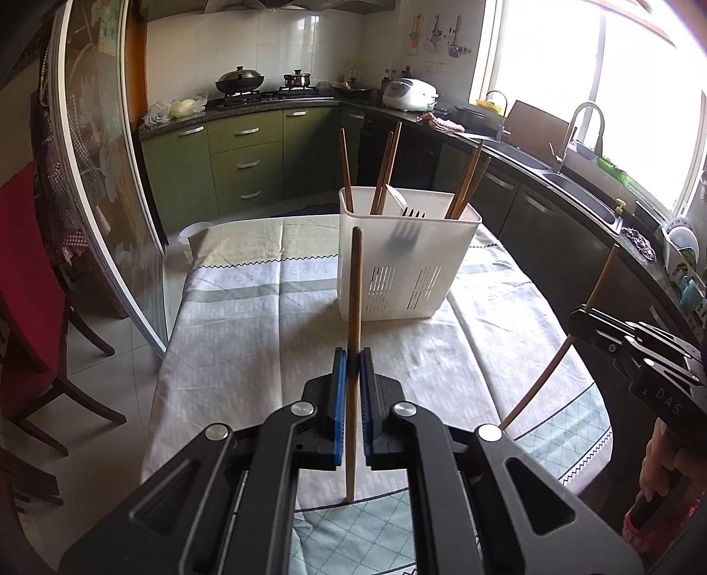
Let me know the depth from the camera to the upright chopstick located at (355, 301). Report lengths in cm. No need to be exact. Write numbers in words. Fourteen centimetres.
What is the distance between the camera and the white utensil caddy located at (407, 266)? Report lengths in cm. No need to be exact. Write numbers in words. Twenty-eight centimetres.
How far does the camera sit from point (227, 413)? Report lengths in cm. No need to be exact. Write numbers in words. Twenty-five centimetres.
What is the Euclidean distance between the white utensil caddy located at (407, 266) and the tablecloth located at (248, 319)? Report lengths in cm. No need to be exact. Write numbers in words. Twenty-one centimetres.
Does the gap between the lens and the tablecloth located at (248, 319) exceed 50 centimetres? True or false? False.
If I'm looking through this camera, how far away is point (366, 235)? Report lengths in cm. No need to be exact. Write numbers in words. Twenty-five centimetres.
